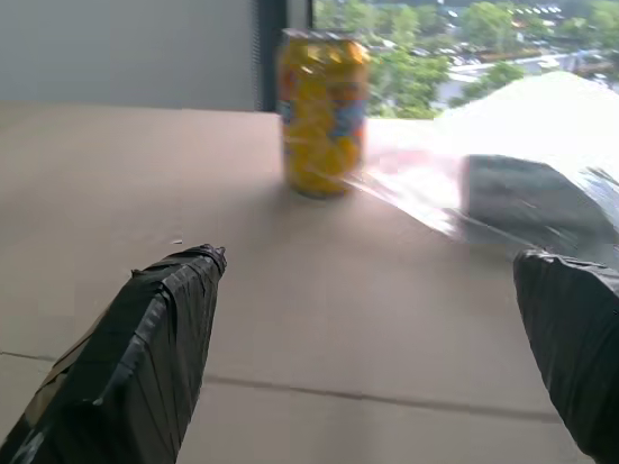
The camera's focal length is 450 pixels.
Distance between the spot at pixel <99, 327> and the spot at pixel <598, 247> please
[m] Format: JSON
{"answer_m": 0.256}
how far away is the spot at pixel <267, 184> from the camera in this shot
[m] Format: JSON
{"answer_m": 0.356}
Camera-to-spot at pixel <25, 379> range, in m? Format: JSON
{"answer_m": 0.188}
